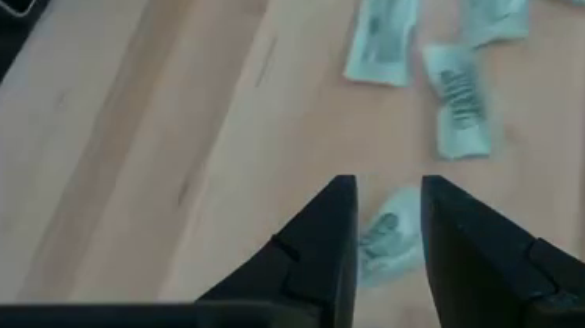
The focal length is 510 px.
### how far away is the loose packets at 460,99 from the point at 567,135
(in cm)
5.3cm

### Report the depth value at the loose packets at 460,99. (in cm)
24.2cm

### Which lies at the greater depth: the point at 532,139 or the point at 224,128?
the point at 224,128

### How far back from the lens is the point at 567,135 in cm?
22.8cm

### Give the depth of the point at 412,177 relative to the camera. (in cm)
23.8cm

